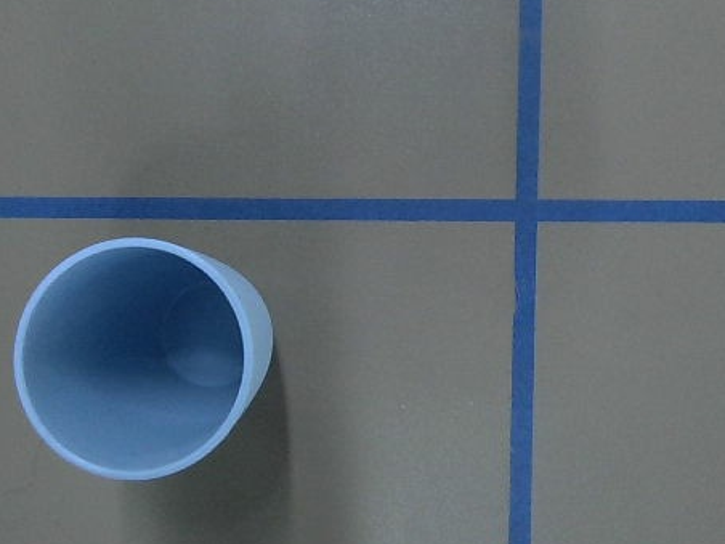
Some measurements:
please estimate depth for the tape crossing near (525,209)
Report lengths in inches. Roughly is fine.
13 inches.
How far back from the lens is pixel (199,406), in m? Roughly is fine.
0.33 metres.
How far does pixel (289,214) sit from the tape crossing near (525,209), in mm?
109 millimetres.
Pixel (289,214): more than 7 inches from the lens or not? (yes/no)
Yes.
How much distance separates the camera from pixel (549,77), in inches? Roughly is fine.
13 inches.
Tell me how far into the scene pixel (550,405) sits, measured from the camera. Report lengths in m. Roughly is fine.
0.34 metres.
